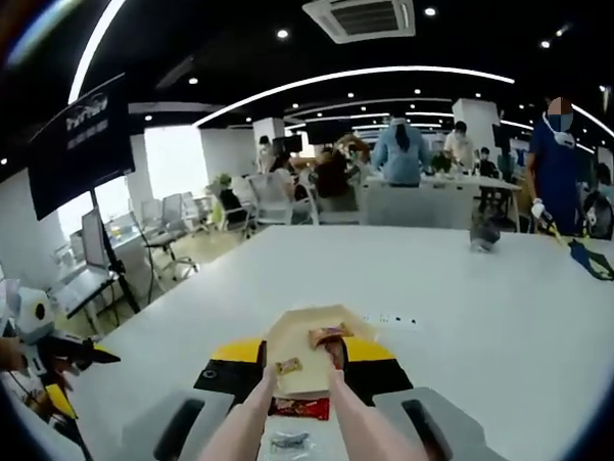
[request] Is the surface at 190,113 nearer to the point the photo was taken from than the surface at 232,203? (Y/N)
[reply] N
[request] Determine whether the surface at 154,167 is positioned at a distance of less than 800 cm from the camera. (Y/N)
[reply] Y
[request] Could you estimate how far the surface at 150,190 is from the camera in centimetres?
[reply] 385 cm
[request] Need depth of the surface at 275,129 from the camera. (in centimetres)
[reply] 571 cm
